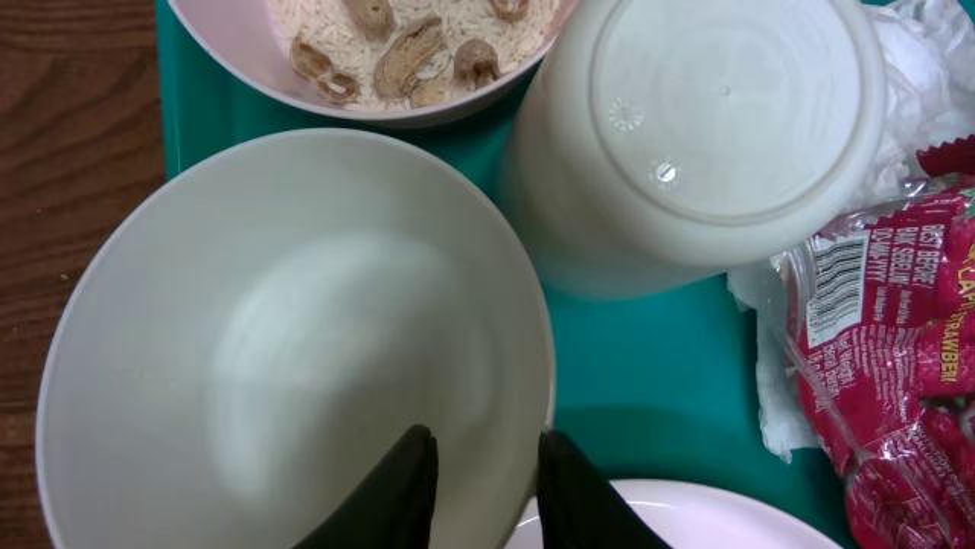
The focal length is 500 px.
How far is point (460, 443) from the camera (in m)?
0.136
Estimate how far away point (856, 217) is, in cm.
12.0
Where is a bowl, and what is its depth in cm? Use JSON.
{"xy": [306, 313], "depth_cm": 14.1}
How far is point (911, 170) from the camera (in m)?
0.129
